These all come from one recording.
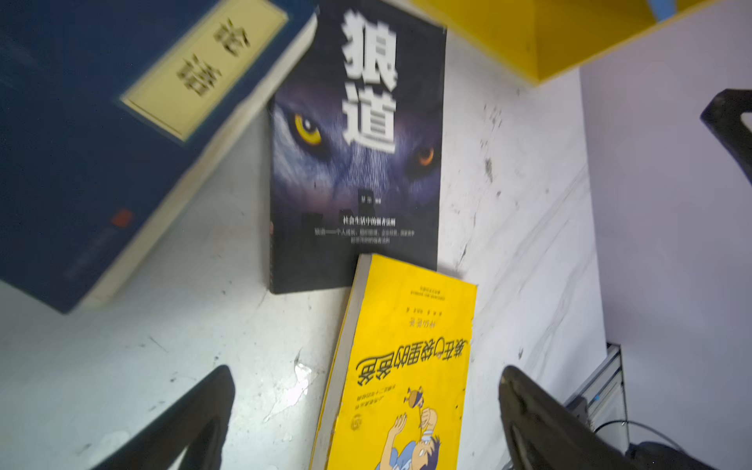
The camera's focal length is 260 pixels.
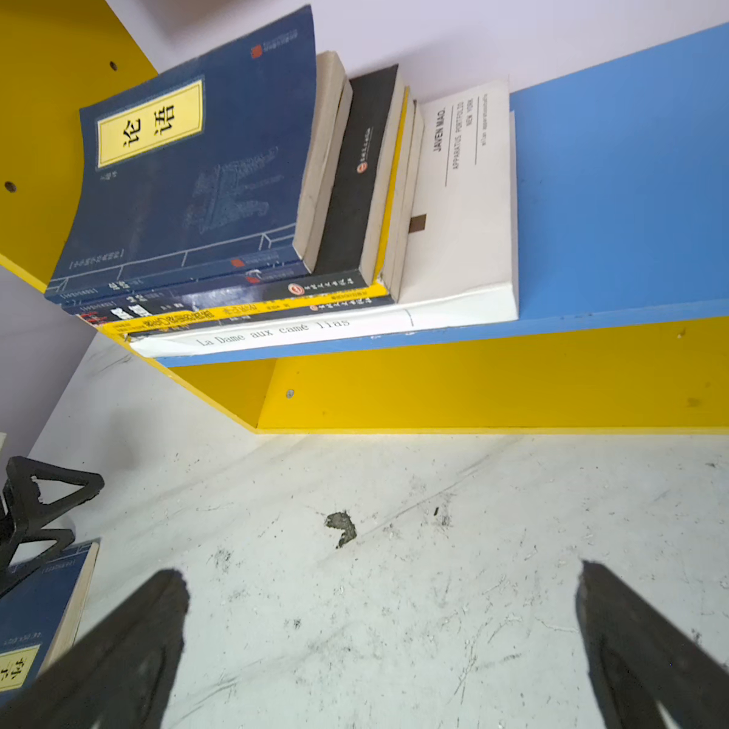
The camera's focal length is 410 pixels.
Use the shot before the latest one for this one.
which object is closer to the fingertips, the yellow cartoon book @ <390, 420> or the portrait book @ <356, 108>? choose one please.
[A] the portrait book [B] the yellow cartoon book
[B] the yellow cartoon book
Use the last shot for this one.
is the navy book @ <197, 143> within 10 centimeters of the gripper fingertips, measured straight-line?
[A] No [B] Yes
[A] No
